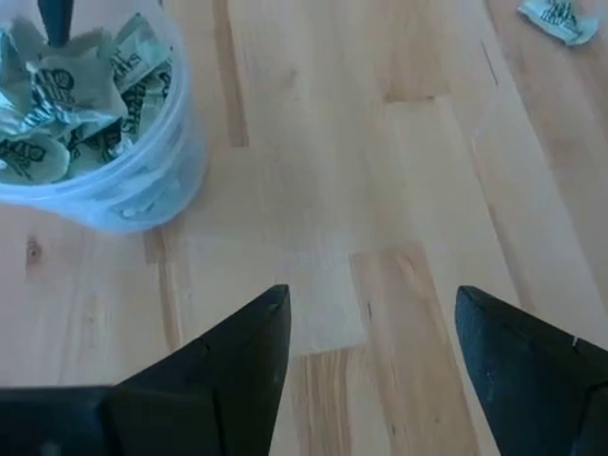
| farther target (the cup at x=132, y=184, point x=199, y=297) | point x=199, y=297 |
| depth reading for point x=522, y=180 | 237 millimetres |
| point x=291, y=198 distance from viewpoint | 241 millimetres |
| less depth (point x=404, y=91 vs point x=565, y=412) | point x=565, y=412 |
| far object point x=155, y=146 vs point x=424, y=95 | point x=424, y=95 |
